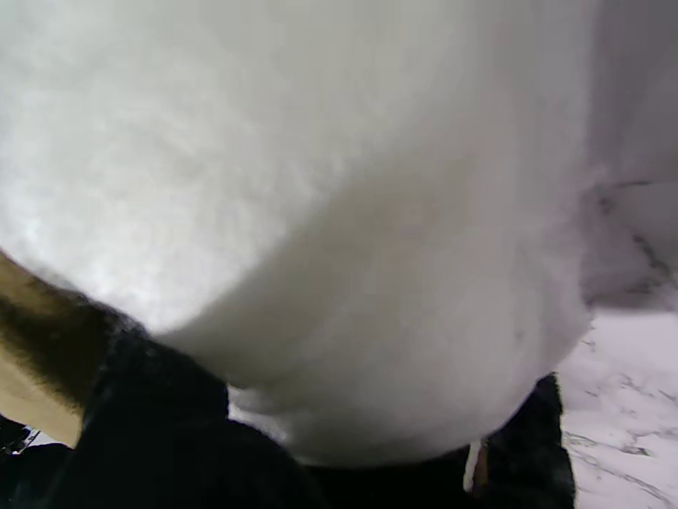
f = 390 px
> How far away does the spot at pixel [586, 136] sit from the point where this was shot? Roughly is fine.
9 cm.
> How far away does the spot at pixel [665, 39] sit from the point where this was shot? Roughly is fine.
8 cm.
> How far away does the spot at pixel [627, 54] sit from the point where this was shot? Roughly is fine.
9 cm.
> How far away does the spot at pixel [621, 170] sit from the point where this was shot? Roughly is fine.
10 cm.
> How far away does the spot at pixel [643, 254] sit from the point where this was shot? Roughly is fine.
12 cm.
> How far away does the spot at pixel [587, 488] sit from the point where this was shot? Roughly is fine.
26 cm.
